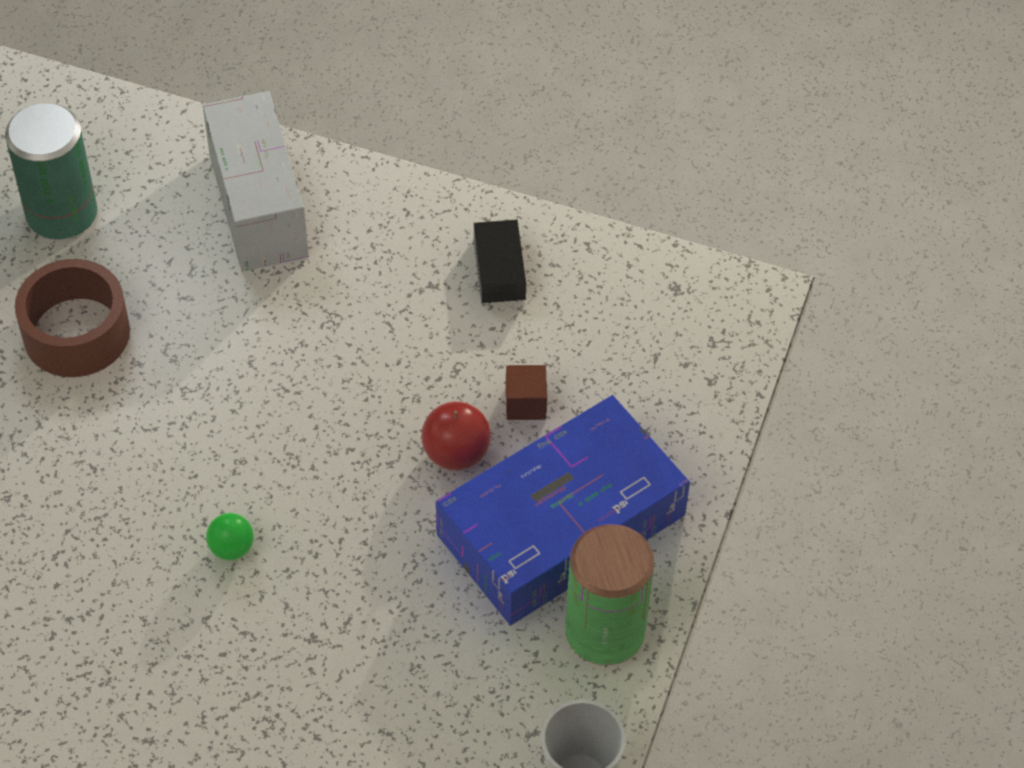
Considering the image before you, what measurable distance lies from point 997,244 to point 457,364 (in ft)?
4.101

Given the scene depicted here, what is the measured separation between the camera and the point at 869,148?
3208 millimetres

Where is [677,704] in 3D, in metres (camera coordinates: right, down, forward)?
(0.192, 0.372, 2.738)

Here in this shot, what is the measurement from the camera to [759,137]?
3.216 metres

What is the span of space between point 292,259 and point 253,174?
0.089 metres

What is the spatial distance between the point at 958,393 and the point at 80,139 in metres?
1.327

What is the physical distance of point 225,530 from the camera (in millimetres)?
1948

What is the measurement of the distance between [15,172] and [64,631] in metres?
0.430

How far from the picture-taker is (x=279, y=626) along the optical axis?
1.943 meters

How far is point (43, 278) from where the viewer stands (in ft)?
6.830

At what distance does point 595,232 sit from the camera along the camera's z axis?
217.6 centimetres

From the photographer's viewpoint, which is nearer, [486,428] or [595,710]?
[595,710]

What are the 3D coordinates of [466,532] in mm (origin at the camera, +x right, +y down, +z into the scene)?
(-37, 121, 1930)

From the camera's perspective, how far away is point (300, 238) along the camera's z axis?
212.8 cm

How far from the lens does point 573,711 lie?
6.007ft

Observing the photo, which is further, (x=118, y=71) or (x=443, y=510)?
(x=118, y=71)

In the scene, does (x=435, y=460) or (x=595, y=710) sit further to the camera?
(x=435, y=460)

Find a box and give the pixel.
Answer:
[256, 181]
